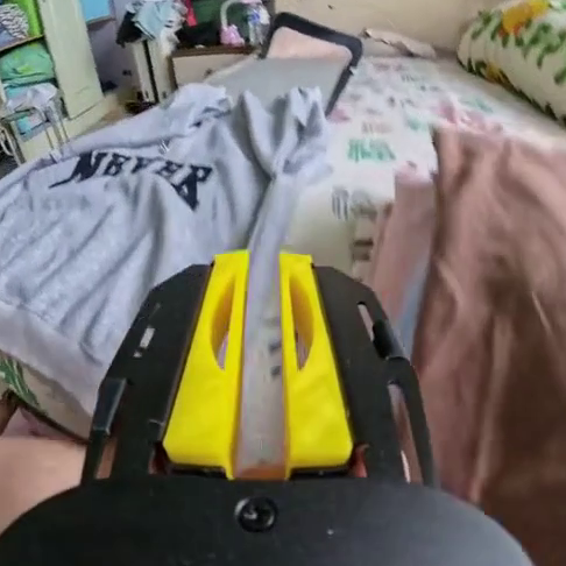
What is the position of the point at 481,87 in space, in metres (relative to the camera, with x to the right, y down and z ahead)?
(0.895, -0.835, 1.150)

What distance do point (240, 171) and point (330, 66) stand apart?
1.127m

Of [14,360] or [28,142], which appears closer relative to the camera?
[14,360]

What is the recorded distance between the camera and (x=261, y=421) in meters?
0.289

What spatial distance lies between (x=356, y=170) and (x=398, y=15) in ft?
6.463

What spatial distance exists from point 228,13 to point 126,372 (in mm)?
2406

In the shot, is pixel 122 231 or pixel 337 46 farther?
pixel 337 46

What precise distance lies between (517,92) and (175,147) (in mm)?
1532

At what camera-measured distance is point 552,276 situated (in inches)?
7.54

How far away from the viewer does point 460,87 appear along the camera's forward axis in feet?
3.591

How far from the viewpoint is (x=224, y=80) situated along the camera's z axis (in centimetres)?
109.9

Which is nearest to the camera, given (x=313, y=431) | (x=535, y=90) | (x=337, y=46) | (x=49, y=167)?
(x=313, y=431)

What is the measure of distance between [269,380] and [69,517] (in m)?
0.269

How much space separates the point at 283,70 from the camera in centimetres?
120.5

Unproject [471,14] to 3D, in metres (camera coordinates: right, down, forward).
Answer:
(1.260, -1.686, 1.487)

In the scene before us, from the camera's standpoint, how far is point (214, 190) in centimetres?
48.6

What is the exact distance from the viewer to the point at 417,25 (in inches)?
64.42

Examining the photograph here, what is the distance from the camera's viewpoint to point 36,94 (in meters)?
1.124

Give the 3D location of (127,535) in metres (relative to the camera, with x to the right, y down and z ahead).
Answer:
(-0.024, 0.042, 0.041)

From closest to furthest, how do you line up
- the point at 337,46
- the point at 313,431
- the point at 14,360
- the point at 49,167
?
the point at 313,431 < the point at 14,360 < the point at 49,167 < the point at 337,46

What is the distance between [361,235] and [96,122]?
2.787 m

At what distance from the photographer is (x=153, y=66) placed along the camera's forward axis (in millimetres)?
1907

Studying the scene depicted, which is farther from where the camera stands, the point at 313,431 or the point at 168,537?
the point at 313,431
